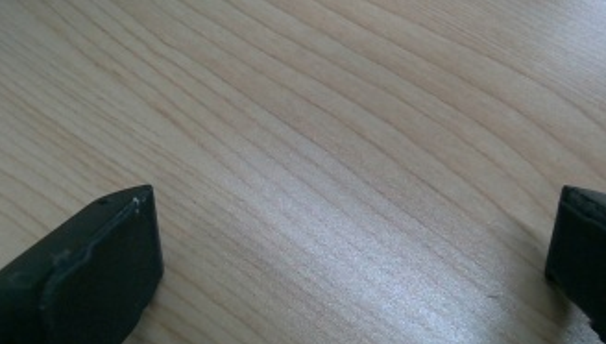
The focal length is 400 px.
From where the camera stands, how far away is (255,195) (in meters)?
0.107

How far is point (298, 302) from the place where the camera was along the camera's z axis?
9.4 cm

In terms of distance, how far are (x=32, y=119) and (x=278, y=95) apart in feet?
0.239

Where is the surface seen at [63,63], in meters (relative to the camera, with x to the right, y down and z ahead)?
(-0.076, -0.034, 0.130)

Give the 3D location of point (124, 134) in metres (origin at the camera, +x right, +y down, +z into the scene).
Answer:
(-0.051, -0.011, 0.117)

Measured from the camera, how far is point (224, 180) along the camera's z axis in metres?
0.109

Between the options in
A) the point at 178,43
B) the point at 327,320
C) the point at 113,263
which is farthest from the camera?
the point at 178,43

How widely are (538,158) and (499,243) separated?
0.029 m

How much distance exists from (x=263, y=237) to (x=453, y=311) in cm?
4.9

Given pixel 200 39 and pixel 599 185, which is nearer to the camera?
pixel 599 185

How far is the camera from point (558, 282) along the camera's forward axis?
3.46 inches

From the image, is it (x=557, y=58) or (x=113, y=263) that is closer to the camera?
(x=113, y=263)

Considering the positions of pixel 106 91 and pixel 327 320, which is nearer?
pixel 327 320

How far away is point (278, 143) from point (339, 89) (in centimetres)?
2.6

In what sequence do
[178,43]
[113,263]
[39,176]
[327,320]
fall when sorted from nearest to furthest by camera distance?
[113,263] < [327,320] < [39,176] < [178,43]

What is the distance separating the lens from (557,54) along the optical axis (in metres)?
0.125

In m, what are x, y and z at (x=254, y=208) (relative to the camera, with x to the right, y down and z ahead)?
(-0.013, 0.009, 0.105)

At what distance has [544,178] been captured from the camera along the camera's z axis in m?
0.106

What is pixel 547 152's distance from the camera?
109mm

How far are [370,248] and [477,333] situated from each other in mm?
31

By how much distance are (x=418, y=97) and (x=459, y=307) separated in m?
0.061

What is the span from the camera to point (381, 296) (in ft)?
0.306

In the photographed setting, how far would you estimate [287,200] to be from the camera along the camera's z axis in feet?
0.346
